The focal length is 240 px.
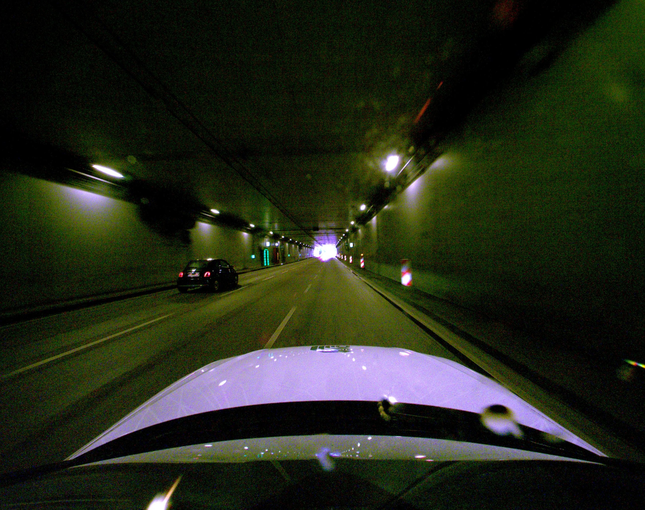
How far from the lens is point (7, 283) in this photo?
683cm

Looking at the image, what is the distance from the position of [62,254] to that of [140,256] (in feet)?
11.1

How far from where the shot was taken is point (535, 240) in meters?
3.92

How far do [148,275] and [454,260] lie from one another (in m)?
13.6

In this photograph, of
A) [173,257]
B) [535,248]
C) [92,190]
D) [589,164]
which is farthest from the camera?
[173,257]

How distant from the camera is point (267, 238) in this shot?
35.3 m

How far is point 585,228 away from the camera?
314cm

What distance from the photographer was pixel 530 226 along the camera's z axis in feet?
13.1

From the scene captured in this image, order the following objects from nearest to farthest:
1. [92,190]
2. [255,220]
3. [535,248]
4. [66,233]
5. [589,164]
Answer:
[589,164]
[535,248]
[66,233]
[92,190]
[255,220]

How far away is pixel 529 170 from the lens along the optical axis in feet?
13.0

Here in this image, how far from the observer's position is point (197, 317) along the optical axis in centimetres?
621

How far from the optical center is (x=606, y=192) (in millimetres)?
2892

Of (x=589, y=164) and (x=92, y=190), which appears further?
(x=92, y=190)

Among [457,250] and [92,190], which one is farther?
[92,190]

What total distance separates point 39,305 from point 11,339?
382 cm

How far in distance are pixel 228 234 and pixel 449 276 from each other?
19630 mm

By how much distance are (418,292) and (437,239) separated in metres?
1.94

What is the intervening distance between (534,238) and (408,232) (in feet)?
20.5

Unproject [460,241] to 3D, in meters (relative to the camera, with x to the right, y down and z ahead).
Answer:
(3.41, -0.31, 6.16)

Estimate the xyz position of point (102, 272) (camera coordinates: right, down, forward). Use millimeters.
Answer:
(-8985, 736, 9665)

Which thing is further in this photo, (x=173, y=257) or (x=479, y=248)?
(x=173, y=257)

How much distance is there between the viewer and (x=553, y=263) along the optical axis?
3.62 metres

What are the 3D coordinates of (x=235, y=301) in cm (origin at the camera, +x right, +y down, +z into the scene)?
(-315, 161, 828)
